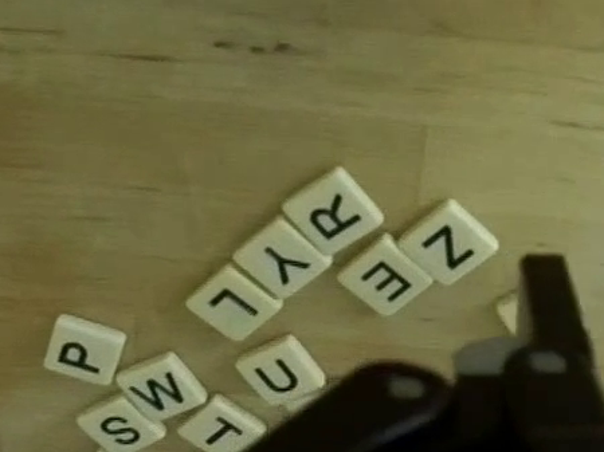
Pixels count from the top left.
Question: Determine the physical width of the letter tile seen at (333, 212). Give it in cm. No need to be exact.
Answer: 2cm

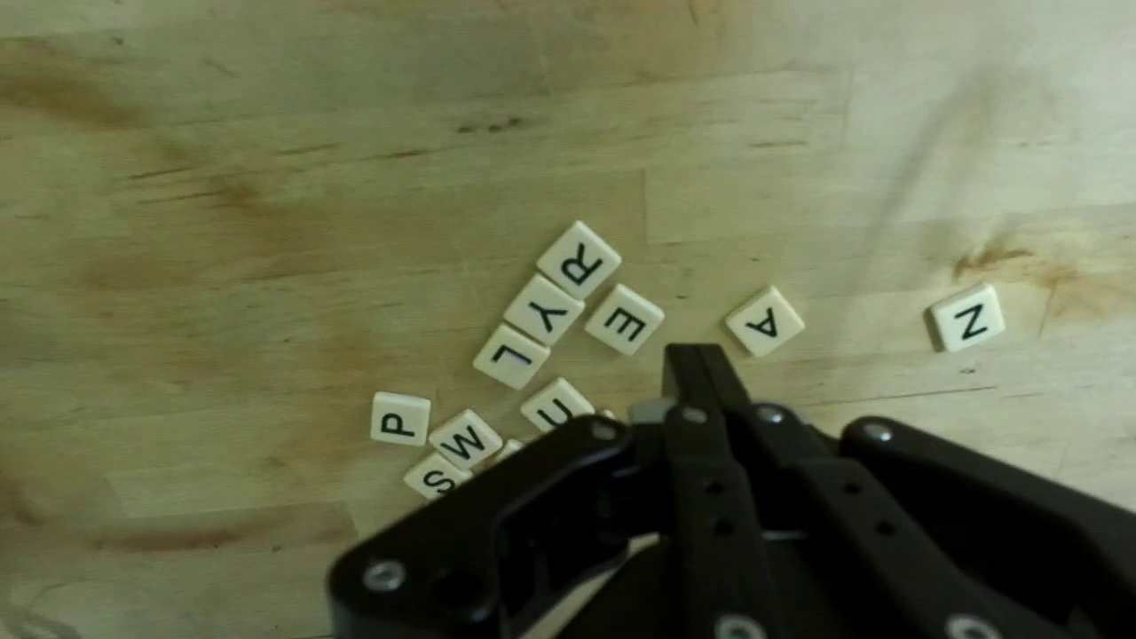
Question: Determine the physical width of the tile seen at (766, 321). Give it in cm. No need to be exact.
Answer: 2cm

